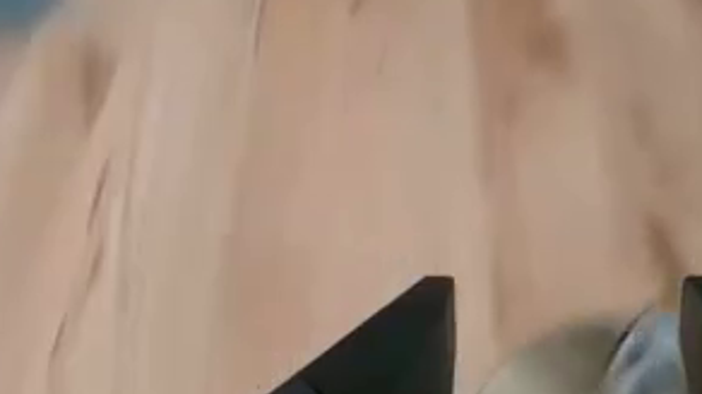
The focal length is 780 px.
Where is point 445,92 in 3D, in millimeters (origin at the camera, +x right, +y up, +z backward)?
(38, 41, -306)

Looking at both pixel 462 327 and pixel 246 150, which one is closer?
pixel 462 327

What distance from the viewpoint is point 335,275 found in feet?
0.853

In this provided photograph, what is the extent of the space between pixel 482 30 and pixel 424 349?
0.872ft

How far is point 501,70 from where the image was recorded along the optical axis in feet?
1.021

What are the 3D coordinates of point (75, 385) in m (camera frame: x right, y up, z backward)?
(-0.077, -0.054, -0.245)

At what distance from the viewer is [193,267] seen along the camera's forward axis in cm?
26.6

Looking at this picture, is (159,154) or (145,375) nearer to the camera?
(145,375)

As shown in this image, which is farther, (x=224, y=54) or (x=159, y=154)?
(x=224, y=54)

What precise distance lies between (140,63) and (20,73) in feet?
0.141

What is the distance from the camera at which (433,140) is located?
291 mm

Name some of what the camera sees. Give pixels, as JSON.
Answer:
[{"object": "socket", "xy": [650, 380]}]

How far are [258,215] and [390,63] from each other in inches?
3.38

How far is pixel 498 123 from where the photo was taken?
29.4cm

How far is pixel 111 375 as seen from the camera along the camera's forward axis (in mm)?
246

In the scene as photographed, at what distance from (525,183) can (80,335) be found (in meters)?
0.151

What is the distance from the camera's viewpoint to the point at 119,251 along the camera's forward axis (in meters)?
0.272

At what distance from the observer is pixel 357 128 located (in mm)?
297
